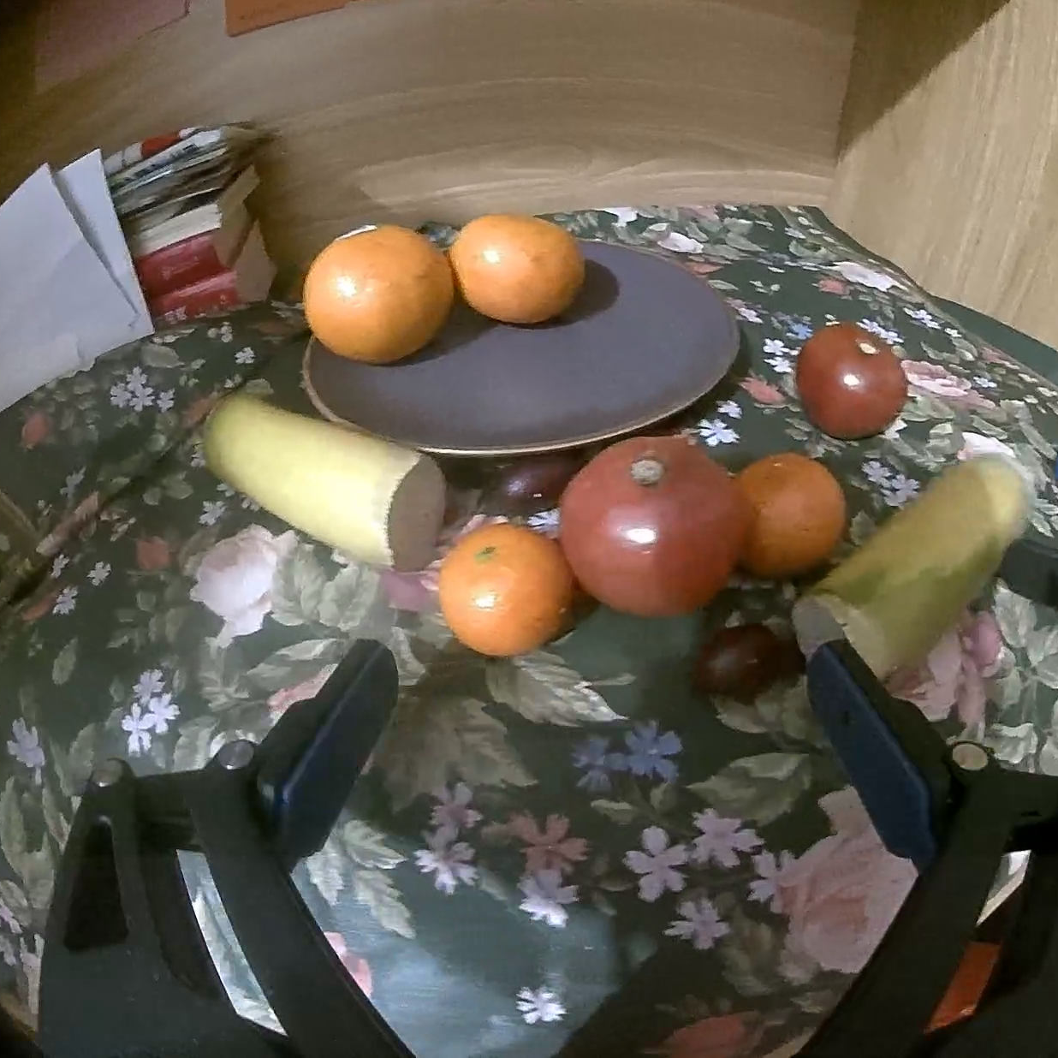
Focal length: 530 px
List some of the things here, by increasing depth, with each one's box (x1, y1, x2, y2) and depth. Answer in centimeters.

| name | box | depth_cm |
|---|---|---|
| large red tomato | [560, 437, 750, 617] | 11.9 |
| large red tomato | [795, 324, 908, 439] | 17.7 |
| dark gray plate | [304, 242, 740, 456] | 23.8 |
| red book | [148, 224, 275, 329] | 26.0 |

